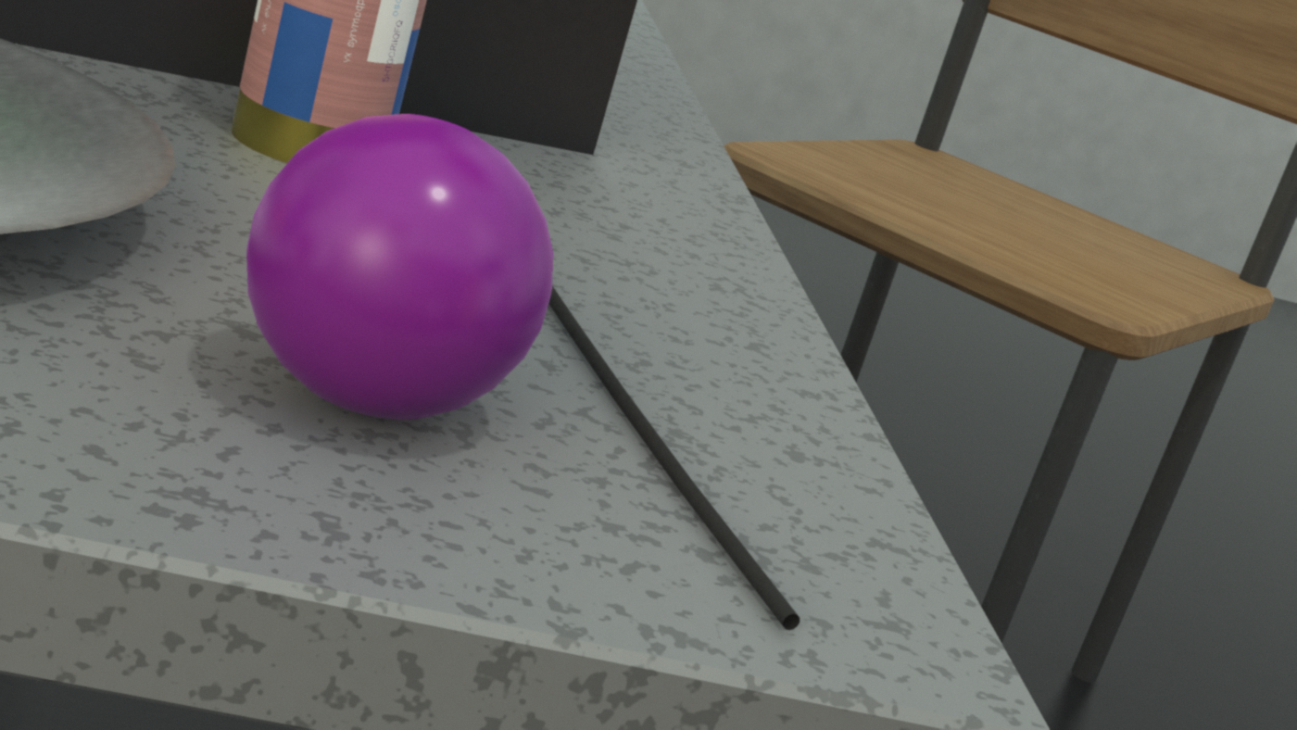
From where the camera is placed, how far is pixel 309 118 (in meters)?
0.539

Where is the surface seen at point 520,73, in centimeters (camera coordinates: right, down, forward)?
(-4.9, -11.2, 65.1)

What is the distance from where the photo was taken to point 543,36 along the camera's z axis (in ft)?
2.127

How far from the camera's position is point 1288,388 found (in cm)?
328.3

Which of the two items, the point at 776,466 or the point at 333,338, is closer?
the point at 333,338

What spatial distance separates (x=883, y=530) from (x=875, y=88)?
11.315ft

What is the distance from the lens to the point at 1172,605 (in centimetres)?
208.7

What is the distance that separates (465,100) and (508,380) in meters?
0.250

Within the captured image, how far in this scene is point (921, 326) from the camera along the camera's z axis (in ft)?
9.648

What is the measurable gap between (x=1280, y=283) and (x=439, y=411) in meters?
4.031

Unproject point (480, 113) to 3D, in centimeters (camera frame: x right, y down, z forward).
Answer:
(-6.4, -9.6, 65.2)

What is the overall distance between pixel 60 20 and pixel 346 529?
0.332 meters

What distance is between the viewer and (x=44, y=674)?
0.994 feet

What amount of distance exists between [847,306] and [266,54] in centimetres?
243.2

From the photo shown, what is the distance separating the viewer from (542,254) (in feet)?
1.196

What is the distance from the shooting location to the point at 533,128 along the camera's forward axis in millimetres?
662

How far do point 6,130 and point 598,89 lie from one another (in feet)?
0.844

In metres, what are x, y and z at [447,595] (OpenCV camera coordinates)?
(-0.037, 0.043, 0.315)

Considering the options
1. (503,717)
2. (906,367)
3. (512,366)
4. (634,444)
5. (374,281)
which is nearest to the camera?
(503,717)

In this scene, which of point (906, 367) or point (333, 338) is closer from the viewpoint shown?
point (333, 338)

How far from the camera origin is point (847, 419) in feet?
1.541

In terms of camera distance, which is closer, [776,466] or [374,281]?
[374,281]

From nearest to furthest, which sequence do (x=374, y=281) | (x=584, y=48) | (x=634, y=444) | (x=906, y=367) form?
(x=374, y=281) < (x=634, y=444) < (x=584, y=48) < (x=906, y=367)
